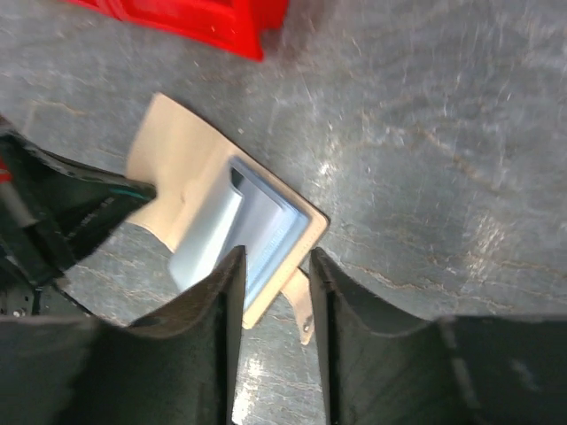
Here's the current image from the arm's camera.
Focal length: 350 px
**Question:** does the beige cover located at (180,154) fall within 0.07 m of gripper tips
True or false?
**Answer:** false

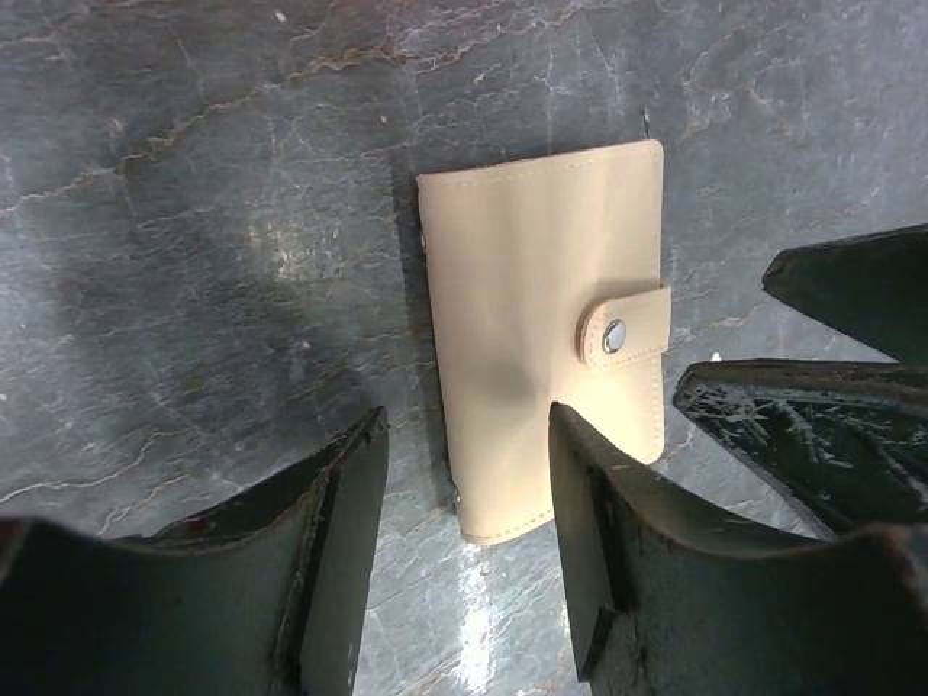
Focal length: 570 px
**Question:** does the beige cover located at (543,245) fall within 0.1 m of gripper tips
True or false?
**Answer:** true

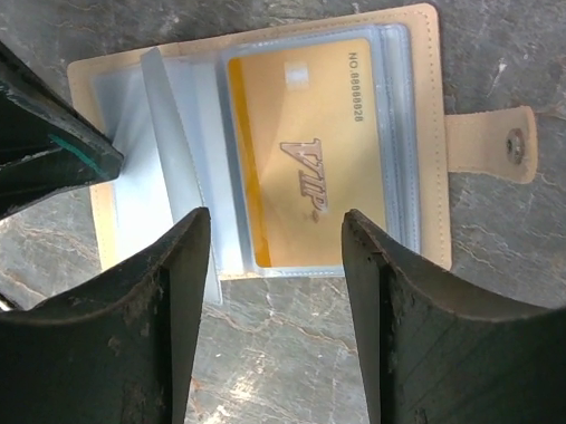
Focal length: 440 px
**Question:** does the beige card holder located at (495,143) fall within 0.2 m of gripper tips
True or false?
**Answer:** true

